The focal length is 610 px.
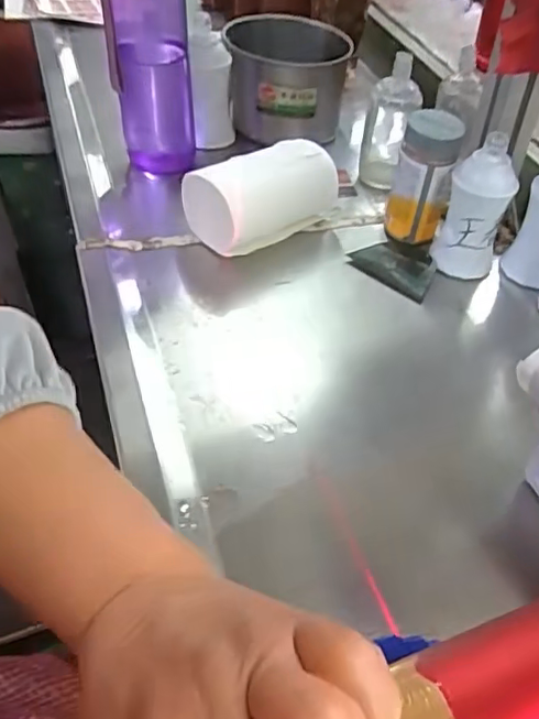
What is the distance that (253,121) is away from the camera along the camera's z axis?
708 millimetres

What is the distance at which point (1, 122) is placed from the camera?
1376 mm

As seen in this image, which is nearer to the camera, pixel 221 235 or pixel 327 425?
pixel 221 235

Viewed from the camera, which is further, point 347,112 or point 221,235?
point 347,112

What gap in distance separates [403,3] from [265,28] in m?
0.410

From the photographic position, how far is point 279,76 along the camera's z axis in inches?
26.10

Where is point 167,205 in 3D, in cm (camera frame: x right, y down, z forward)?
(-10.4, -15.8, 67.7)

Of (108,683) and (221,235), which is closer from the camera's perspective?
(108,683)

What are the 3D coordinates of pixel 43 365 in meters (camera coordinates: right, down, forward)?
(-0.098, 0.004, 0.280)

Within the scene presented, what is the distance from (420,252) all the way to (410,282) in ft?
0.172

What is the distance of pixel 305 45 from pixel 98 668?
0.711 m

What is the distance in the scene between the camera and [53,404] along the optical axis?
27.1 cm

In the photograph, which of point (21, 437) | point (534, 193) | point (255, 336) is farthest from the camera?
point (255, 336)

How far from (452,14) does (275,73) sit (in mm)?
520

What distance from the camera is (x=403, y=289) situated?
54.8 cm

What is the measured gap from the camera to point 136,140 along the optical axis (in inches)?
26.13

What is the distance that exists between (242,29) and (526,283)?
0.443 metres

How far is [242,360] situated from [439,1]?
780 millimetres

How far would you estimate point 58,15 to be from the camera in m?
0.944

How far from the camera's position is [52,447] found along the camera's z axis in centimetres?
25.5

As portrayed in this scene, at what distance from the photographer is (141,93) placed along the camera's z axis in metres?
0.629

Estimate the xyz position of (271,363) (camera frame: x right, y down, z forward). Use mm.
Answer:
(3, 7, 624)

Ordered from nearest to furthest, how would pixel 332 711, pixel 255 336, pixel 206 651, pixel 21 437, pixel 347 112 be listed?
pixel 332 711
pixel 206 651
pixel 21 437
pixel 255 336
pixel 347 112
